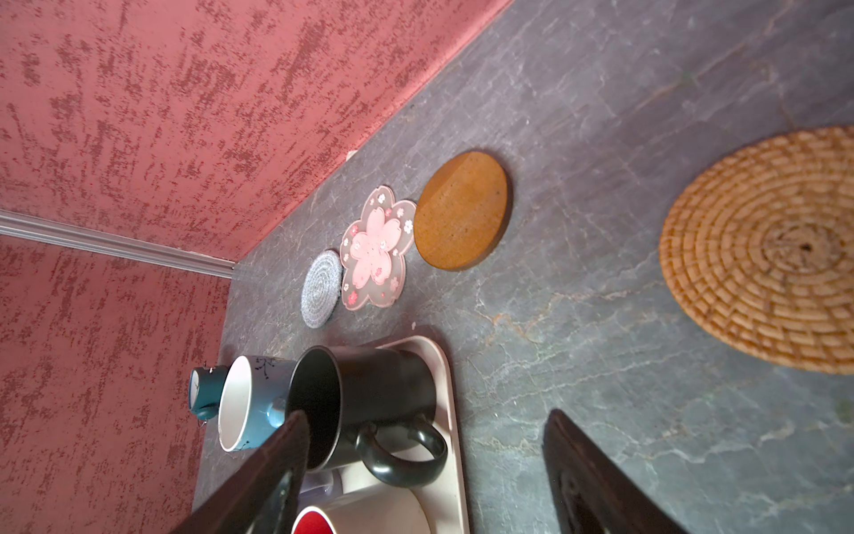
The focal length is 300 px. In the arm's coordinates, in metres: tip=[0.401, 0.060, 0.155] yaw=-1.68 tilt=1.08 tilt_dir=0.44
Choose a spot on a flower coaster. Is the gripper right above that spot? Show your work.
Flower coaster: pixel (376, 249)
Spot straight below the gripper: (580, 413)
Error right in the image ~ -0.206 m
Error up in the image ~ 0.164 m
Image right, in the arm's axes = (cos(yaw), sin(yaw)) = (cos(-1.68), sin(-1.68)) = (-0.109, -0.994)
Image up, in the arm's axes = (-sin(yaw), cos(yaw)) = (0.994, -0.109)
Move = error right * image right + error up * image up = -0.206 * (-0.109, -0.994) + 0.164 * (0.994, -0.109) = (0.185, 0.187) m
Goal = tip + move = (0.401, 0.060) + (0.185, 0.187) = (0.586, 0.247) m
Length of the move = sqrt(0.185**2 + 0.187**2) = 0.263 m
Lined up (within 0.02 m)? 0.263 >= 0.02, so no
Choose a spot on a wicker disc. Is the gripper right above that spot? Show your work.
Wicker disc: pixel (762, 249)
Spot straight below the gripper: (580, 413)
Error right in the image ~ 0.100 m
Error up in the image ~ 0.073 m
Image right, in the arm's axes = (cos(yaw), sin(yaw)) = (cos(-1.68), sin(-1.68)) = (-0.109, -0.994)
Image up, in the arm's axes = (-sin(yaw), cos(yaw)) = (0.994, -0.109)
Move = error right * image right + error up * image up = 0.100 * (-0.109, -0.994) + 0.073 * (0.994, -0.109) = (0.062, -0.107) m
Goal = tip + move = (0.401, 0.060) + (0.062, -0.107) = (0.463, -0.047) m
Length of the move = sqrt(0.062**2 + (-0.107)**2) = 0.124 m
Lined up (within 0.02 m)? 0.124 >= 0.02, so no
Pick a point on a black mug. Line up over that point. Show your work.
Black mug: pixel (388, 388)
Spot straight below the gripper: (580, 413)
Error right in the image ~ -0.116 m
Error up in the image ~ 0.012 m
Image right, in the arm's axes = (cos(yaw), sin(yaw)) = (cos(-1.68), sin(-1.68)) = (-0.109, -0.994)
Image up, in the arm's axes = (-sin(yaw), cos(yaw)) = (0.994, -0.109)
Move = error right * image right + error up * image up = -0.116 * (-0.109, -0.994) + 0.012 * (0.994, -0.109) = (0.025, 0.114) m
Goal = tip + move = (0.401, 0.060) + (0.025, 0.114) = (0.426, 0.174) m
Length of the move = sqrt(0.025**2 + 0.114**2) = 0.117 m
Lined up before the move (within 0.02 m)? 0.117 >= 0.02, so no
